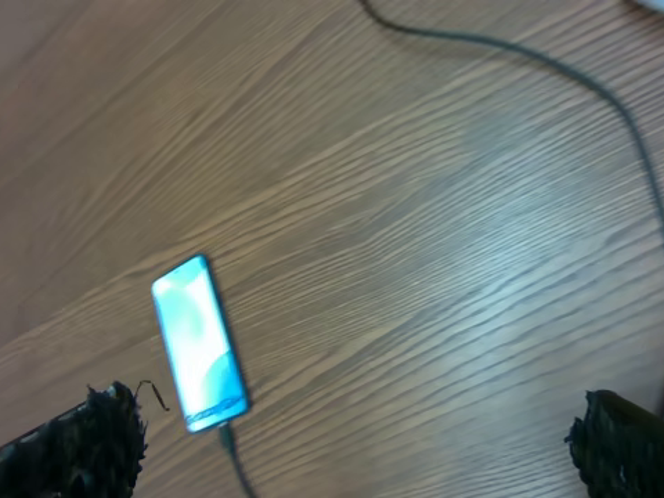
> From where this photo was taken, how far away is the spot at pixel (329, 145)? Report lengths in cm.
40.3
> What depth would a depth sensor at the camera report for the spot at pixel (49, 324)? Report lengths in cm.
56.8
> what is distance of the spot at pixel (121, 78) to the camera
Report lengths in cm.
55.3
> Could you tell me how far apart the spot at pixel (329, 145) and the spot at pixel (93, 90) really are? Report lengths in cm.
35.4
